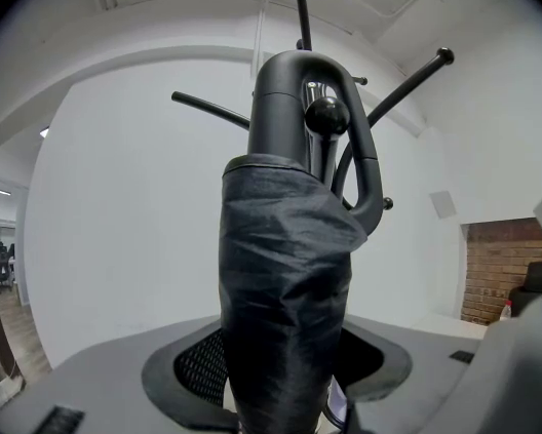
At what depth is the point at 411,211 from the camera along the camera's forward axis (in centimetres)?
73.1

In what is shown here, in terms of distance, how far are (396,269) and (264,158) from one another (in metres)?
0.899

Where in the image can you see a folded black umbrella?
(283, 310)

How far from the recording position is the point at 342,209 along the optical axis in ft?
0.233

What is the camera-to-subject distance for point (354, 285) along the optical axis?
1.788 feet

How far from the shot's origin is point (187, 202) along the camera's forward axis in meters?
0.448

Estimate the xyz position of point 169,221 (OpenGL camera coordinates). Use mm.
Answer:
(-306, -7, -426)

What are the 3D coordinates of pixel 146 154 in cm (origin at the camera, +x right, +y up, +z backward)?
(-42.5, 22.3, -44.2)

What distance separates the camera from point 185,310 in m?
0.383

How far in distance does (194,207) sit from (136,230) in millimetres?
204

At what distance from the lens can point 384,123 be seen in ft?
2.661

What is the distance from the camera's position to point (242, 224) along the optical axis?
0.069 metres

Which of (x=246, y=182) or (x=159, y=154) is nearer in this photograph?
(x=246, y=182)

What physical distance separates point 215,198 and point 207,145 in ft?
0.642

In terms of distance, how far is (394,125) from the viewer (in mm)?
853

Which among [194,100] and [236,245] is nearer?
[236,245]

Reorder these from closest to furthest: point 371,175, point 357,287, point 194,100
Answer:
point 371,175
point 194,100
point 357,287

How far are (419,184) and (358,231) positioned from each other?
4.121ft
